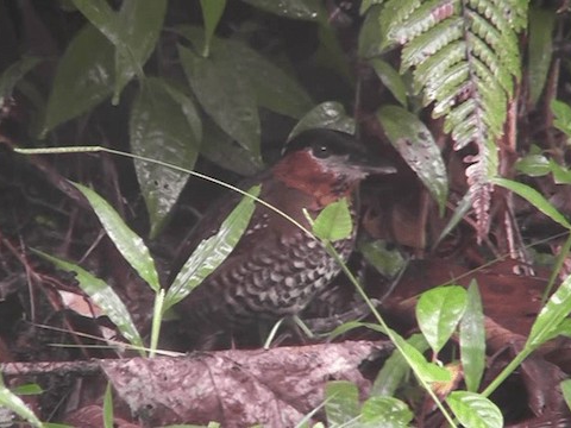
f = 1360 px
camera to the bird at 274,240 distance pls
Answer: 742 millimeters
Which one is farther, camera-wise: the spot at 5,260 or the spot at 490,29?
Answer: the spot at 5,260
Tell me how far it is between the broad green leaf at 162,145 and the bird at 274,240.
Answer: 81 millimeters
Looking at this photo, what's the depth of the broad green leaf at 162,145?
Answer: 717 millimeters
What's the length of the vector from the spot at 31,239 to the spot at 457,226?
Answer: 241 millimeters
